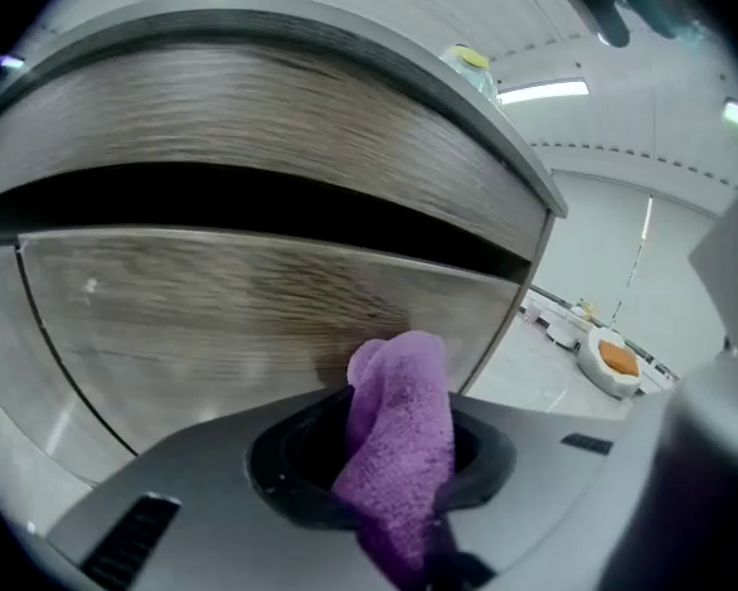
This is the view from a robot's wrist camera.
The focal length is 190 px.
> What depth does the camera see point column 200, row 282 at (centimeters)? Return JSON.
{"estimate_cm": 6.2}
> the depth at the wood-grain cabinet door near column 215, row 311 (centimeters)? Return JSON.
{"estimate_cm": 6.9}
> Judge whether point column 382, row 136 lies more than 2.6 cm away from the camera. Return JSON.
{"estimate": true}
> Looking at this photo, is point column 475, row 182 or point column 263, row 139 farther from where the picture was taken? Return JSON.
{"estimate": "point column 475, row 182"}
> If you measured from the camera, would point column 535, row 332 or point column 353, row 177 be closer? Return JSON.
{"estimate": "point column 353, row 177"}
